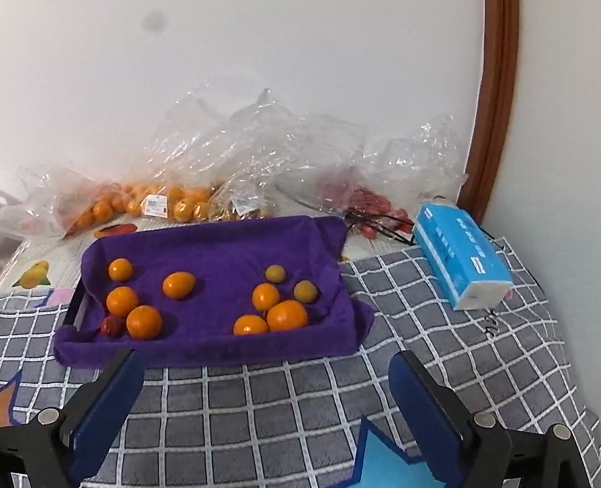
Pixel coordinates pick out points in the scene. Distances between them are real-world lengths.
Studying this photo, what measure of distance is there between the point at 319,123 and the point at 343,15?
24.4cm

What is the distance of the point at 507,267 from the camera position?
45.3 centimetres

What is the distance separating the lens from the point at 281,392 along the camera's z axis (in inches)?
10.96

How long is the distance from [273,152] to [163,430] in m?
0.387

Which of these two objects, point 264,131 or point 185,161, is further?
point 185,161

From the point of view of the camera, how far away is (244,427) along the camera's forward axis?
245mm

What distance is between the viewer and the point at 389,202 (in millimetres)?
515

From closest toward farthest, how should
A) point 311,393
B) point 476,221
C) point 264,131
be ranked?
point 311,393
point 264,131
point 476,221

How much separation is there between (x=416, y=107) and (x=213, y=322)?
1.728ft

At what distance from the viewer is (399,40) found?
1.529ft

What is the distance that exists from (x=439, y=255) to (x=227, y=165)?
35.6cm

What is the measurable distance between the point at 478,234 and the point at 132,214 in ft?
1.878

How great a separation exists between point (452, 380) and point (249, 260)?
29.9cm

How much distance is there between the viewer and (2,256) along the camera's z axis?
0.466 meters

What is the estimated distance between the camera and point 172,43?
427mm

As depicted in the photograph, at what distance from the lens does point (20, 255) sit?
417mm

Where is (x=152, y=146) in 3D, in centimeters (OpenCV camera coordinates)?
(-24.5, -17.0, 47.0)

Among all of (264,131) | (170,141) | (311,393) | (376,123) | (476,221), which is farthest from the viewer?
(476,221)

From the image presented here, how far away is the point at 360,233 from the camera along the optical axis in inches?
19.56

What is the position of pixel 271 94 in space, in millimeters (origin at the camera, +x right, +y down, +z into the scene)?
(-46, -267, 511)

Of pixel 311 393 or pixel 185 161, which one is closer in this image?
pixel 311 393

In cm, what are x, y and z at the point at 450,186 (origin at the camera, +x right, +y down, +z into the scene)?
(31.1, -12.1, 58.9)

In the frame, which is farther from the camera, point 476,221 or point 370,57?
point 476,221
